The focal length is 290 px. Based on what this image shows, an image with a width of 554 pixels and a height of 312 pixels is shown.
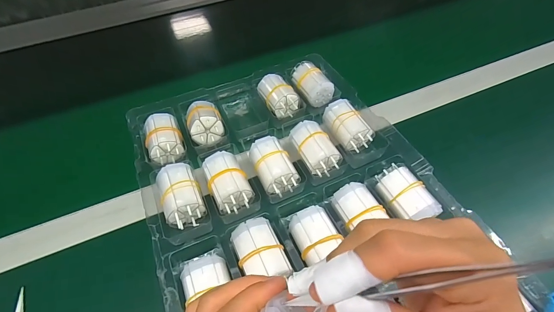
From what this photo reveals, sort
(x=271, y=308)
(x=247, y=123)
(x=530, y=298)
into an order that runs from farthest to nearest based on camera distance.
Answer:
(x=247, y=123), (x=530, y=298), (x=271, y=308)

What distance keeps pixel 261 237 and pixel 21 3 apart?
1.188m

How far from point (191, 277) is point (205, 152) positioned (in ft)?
0.525

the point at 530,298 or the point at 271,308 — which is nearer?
the point at 271,308

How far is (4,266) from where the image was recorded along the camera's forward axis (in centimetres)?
29.1

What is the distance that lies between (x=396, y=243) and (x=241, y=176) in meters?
0.205

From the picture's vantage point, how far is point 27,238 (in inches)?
11.83

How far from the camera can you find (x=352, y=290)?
0.122 metres

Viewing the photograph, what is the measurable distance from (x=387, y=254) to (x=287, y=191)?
0.201 m

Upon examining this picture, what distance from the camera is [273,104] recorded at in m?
0.374

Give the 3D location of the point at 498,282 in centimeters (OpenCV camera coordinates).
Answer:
(8.8, 5.0, 11.5)

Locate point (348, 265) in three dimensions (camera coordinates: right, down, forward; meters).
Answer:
(0.031, 0.047, 0.125)

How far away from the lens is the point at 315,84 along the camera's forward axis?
0.390m

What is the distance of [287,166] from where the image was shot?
301mm

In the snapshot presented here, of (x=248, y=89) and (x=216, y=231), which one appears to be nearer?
(x=216, y=231)

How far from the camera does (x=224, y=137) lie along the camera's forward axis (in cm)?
35.4

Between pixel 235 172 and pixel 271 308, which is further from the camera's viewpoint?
pixel 235 172

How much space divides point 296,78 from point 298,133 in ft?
0.372

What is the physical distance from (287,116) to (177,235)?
201 mm

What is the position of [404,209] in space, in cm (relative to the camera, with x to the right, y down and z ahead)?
(12.2, 5.1, 27.9)

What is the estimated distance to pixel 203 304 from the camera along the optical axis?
0.162m

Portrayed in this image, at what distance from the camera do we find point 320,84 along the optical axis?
0.386m

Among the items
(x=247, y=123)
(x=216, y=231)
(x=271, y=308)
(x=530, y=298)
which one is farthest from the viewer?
(x=247, y=123)
